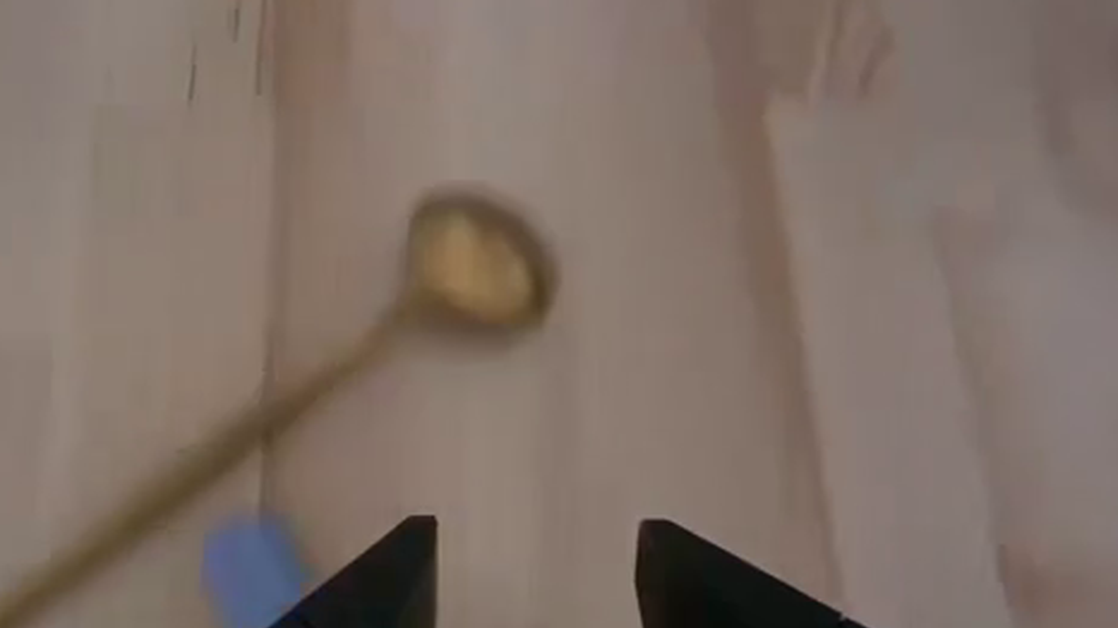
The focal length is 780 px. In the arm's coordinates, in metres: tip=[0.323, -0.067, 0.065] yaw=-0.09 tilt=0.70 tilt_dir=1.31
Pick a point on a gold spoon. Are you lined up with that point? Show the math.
Gold spoon: pixel (481, 284)
Where the gripper would land, going straight down: (479, 615)
Gap right in the picture ≈ -0.002 m
Gap up in the picture ≈ 0.076 m
Picture right, in the arm's axes = (cos(yaw), sin(yaw)) = (cos(-0.09), sin(-0.09)) = (0.996, -0.090)
Picture up, in the arm's axes = (-sin(yaw), cos(yaw)) = (0.090, 0.996)
Move = gap right × picture right + gap up × picture up = -0.002 × (0.996, -0.090) + 0.076 × (0.090, 0.996) = (0.005, 0.076) m
New position = tip + move = (0.323, -0.067) + (0.005, 0.076) = (0.328, 0.009) m
Distance to move = √(0.005² + 0.076²) = 0.076 m
Lined up (within 0.02 m)? 0.076 ≥ 0.02, so no
